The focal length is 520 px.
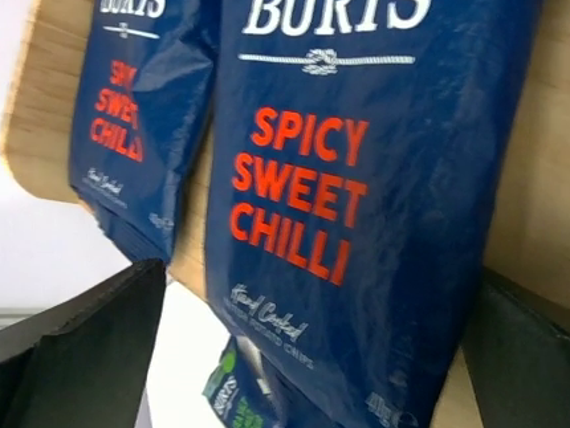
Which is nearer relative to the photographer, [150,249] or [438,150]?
[438,150]

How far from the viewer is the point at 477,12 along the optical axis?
0.377 feet

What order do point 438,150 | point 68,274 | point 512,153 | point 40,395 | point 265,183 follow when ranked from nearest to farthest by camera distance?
point 40,395, point 438,150, point 512,153, point 265,183, point 68,274

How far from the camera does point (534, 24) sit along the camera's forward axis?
0.115 m

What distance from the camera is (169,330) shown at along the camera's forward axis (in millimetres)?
1004

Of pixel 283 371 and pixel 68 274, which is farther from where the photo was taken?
pixel 68 274

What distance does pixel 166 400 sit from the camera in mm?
980

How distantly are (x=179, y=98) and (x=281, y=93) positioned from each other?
0.081m

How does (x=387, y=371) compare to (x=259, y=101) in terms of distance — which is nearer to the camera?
(x=387, y=371)

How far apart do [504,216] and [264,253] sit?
0.072 metres

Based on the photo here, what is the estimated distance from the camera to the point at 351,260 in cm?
13.9

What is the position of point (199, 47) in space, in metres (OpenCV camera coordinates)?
(-0.037, -0.072, 0.223)

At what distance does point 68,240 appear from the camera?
31.01 inches

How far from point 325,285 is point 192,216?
107mm

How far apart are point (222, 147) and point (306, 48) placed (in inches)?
1.90

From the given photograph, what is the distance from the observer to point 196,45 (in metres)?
0.223

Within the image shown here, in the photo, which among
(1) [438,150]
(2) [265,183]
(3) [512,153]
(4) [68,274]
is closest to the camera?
(1) [438,150]

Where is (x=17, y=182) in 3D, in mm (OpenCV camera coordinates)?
(-161, -19, 319)

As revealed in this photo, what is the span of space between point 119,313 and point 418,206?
0.241 ft

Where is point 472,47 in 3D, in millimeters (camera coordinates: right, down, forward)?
(43, -38, 115)

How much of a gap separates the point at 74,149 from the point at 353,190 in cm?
22.6

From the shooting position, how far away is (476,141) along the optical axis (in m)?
0.115

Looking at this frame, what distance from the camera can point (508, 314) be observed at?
0.346 ft
